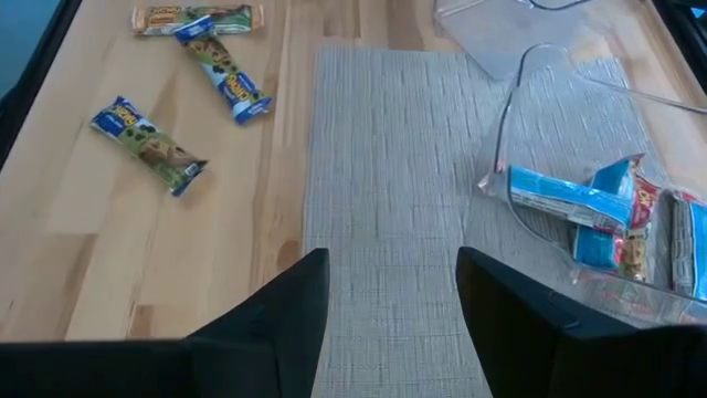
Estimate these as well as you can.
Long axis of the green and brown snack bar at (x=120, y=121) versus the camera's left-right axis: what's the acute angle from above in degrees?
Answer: About 37 deg
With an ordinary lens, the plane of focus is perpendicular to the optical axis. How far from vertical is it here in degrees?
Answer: About 64 deg
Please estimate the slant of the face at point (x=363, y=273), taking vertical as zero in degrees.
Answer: About 90 deg
